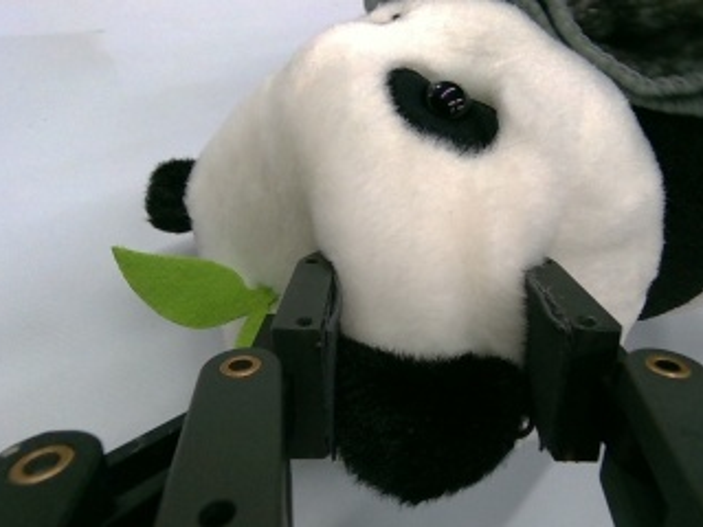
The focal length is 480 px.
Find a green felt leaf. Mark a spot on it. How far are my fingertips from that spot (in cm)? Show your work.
Where the fingertips would meet: pixel (423, 295), depth ≈ 11.4 cm
Green felt leaf: pixel (187, 288), depth ≈ 11.1 cm
Forward = object depth - fingertip depth = 11.1 - 11.4 = -0.3 cm
Right of the fingertips ≈ -5.5 cm
Down from the fingertips ≈ -0.2 cm
Straight-line distance = √(forward² + right² + down²) = √((-0.3)² + (-5.5)² + (-0.2)²) = 5.5 cm
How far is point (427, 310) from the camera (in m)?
0.08
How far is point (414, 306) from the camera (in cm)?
7.8
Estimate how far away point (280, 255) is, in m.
0.10
